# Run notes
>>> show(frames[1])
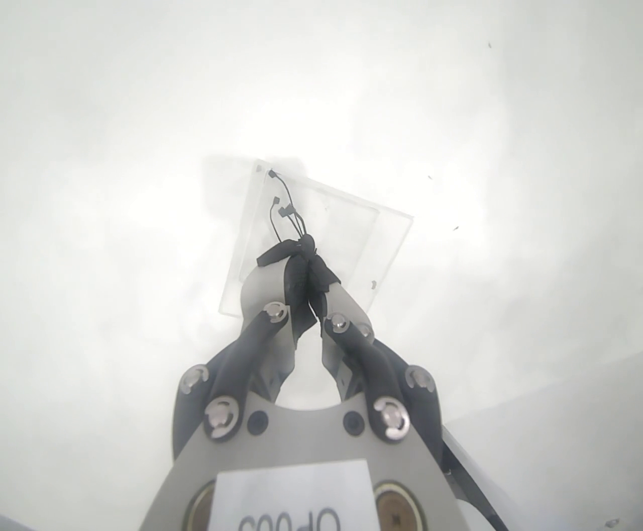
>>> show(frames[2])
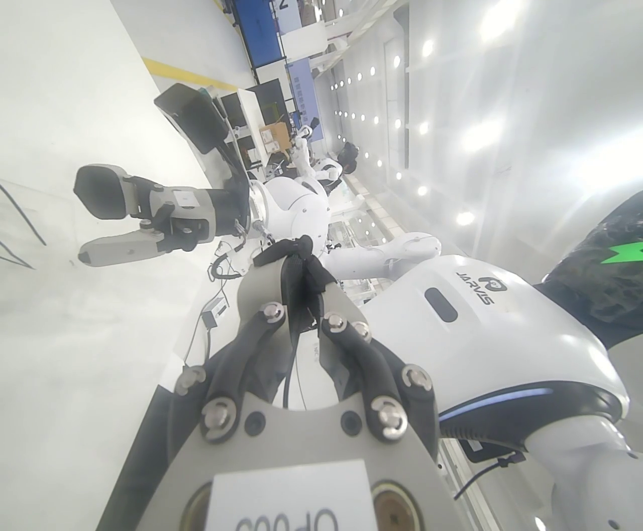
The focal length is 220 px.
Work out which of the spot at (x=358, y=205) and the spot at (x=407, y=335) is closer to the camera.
The spot at (x=407, y=335).
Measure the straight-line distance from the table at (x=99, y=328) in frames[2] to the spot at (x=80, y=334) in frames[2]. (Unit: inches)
0.9 inches.
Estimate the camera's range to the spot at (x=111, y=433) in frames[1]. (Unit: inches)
8.7 inches.
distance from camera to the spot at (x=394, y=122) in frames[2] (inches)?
216.3 inches.
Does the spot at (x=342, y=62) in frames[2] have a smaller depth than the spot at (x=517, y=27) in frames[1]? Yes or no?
No.
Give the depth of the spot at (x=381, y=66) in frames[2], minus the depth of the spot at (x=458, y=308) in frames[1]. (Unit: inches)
200.9 inches.
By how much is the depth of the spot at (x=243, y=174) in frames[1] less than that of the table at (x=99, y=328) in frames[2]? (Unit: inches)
6.1 inches.
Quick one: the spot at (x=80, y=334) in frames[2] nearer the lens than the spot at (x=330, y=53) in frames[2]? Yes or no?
Yes.
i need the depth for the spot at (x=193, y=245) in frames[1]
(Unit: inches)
6.4 inches.
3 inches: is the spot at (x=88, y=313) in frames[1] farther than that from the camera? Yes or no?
Yes.
